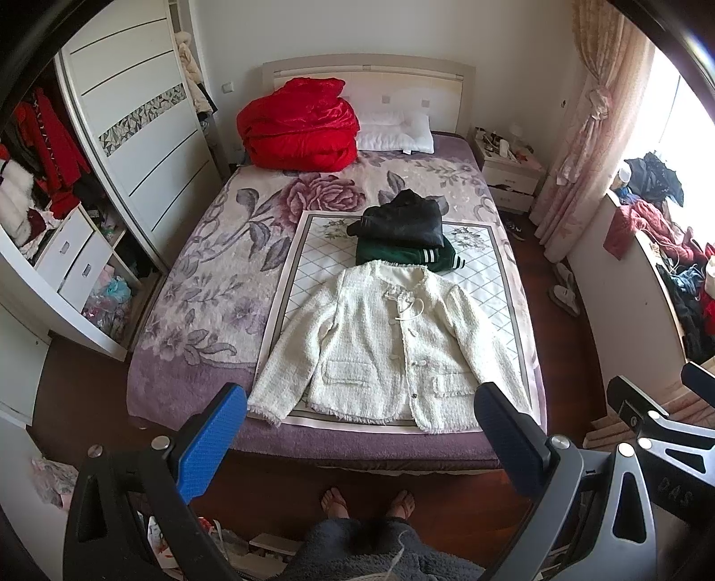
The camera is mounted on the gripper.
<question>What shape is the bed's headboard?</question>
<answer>Wide and roughly rectangular</answer>
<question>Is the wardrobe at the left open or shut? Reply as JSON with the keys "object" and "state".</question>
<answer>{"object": "wardrobe", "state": "open"}</answer>
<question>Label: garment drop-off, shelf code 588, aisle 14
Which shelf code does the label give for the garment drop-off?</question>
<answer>Shelf code 588</answer>
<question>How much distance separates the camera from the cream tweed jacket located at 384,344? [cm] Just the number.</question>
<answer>82.9</answer>
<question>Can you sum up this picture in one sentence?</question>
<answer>A bedroom seen from above a standing person's feet, with a cream jacket laid out on a floral bed, other clothes and bedding behind it, and two gripper arms in the foreground.</answer>
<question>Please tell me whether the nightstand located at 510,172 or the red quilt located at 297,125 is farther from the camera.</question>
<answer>nightstand</answer>
